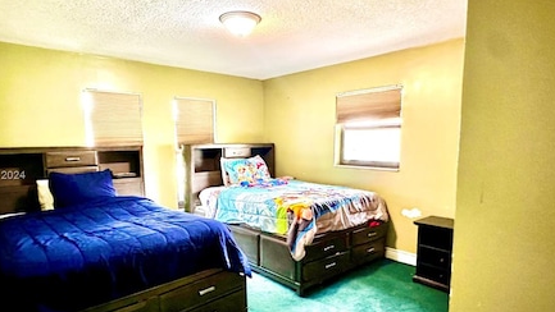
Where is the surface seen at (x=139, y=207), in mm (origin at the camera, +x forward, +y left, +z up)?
(2797, 1219, -463)

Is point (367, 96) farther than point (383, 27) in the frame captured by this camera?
Yes

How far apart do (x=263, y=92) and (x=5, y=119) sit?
322 cm

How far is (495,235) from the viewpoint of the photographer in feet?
2.02

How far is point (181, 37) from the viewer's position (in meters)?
3.00

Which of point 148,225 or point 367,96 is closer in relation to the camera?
point 148,225

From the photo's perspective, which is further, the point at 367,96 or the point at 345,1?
the point at 367,96

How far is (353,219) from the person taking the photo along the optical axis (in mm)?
3283

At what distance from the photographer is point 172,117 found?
4157 mm

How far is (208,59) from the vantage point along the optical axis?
3.83 meters

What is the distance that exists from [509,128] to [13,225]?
9.67 feet

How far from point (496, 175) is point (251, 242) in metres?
2.90

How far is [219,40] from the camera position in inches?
122

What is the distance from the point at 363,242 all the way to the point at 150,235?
225 centimetres

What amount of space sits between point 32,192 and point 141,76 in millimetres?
1713

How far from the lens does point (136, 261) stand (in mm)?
1804

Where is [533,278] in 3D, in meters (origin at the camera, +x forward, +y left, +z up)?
(0.57, -0.46, -0.22)

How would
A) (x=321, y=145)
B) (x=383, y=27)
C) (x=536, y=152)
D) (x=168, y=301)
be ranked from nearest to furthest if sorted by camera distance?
(x=536, y=152)
(x=168, y=301)
(x=383, y=27)
(x=321, y=145)

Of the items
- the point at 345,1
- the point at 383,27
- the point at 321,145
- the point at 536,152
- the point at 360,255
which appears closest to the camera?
the point at 536,152

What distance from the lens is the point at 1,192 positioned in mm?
2903

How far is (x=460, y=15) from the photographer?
8.57ft

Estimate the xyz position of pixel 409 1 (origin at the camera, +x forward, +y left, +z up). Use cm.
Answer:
(234, -91, 106)

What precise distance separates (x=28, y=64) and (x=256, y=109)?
284 centimetres
